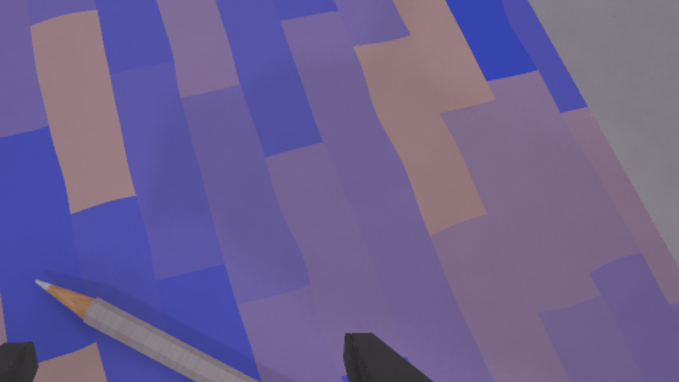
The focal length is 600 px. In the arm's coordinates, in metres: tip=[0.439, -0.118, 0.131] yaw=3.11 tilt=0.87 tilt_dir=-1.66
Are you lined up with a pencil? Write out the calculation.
Pencil: pixel (214, 375)
Going straight down, the gripper lands at: (197, 380)
Error right in the image ~ 0.006 m
Error up in the image ~ 0.001 m
Image right, in the arm's axes = (cos(yaw), sin(yaw)) = (cos(3.11), sin(3.11)) = (-1.000, 0.032)
Image up, in the arm's axes = (-sin(yaw), cos(yaw)) = (-0.032, -1.000)
Move = error right * image right + error up * image up = 0.006 * (-1.000, 0.032) + 0.001 * (-0.032, -1.000) = (-0.006, -0.001) m
New position = tip + move = (0.439, -0.118) + (-0.006, -0.001) = (0.433, -0.119) m
Distance to move = sqrt((-0.006)**2 + (-0.001)**2) = 0.006 m
Lined up (within 0.02 m)? 0.006 < 0.02, so yes
